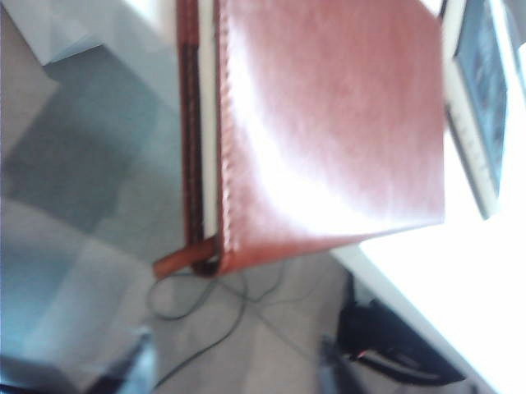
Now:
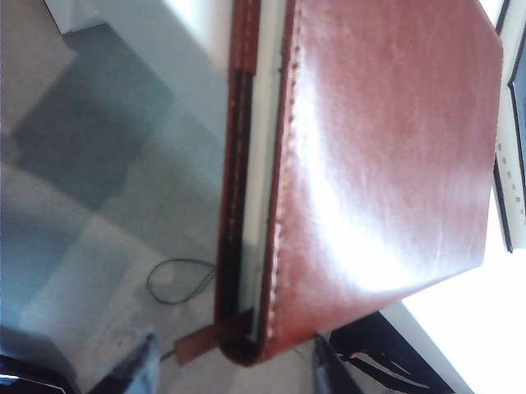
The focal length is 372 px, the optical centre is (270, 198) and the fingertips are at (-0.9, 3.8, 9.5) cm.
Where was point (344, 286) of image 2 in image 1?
[294, 221]
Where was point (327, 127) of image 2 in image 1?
[260, 83]
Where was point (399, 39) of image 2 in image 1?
[323, 13]
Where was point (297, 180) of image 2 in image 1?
[237, 125]
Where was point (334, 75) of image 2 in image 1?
[262, 41]
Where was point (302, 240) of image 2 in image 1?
[247, 173]
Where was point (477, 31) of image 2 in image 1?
[408, 8]
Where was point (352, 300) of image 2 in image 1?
[305, 236]
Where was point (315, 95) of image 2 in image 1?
[246, 56]
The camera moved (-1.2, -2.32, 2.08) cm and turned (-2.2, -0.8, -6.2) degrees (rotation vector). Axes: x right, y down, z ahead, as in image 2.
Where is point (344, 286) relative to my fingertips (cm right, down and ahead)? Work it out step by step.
Match in image 1: (294, 221)
Lens distortion: small
Without the rotation = (294, 221) rotated by (2.2, 0.8, 6.2) degrees = (297, 209)
Parallax in y = 209 − 286 = -77 px
Pixels from centre = 209 − 198 = 11 px
Depth = (focal length × move down − pixels from centre × move ahead) / parallax = (372 × (-2.32) − 11 × 2.08) / (-77) = (-863.04 − 22.88) / (-77) = -885.92 / (-77) = 11.5 cm
Right of the camera = (x − centre x) × depth / focal length = (344 − 270) × 11.5 / 372 = 2.3 cm
Down from the camera = (y − centre y) × depth / focal length = (286 − 198) × 11.5 / 372 = 2.7 cm
Offset = (right, down, depth) − fingertips = (2.3, 2.7, 11.5) − (-0.9, 3.8, 9.5) = (3.2, -1.1, 2.0) cm
Between the fingers? no
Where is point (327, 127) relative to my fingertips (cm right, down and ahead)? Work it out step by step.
Match in image 1: (260, 83)
Lens distortion: small
Without the rotation = (260, 83) rotated by (2.2, 0.8, 6.2) degrees = (279, 67)
Parallax in y = 67 − 127 = -60 px
Pixels from centre = 67 − 198 = -131 px
Depth = (focal length × move down − pixels from centre × move ahead) / parallax = (372 × (-2.32) − (-131) × 2.08) / (-60) = (-863.04 − (-272.48)) / (-60) = -590.56 / (-60) = 9.8 cm
Right of the camera = (x − centre x) × depth / focal length = (327 − 270) × 9.8 / 372 = 1.5 cm
Down from the camera = (y − centre y) × depth / focal length = (127 − 198) × 9.8 / 372 = -1.9 cm
Offset = (right, down, depth) − fingertips = (1.5, -1.9, 9.8) − (-0.9, 3.8, 9.5) = (2.4, -5.7, 0.3) cm
Between the fingers? no
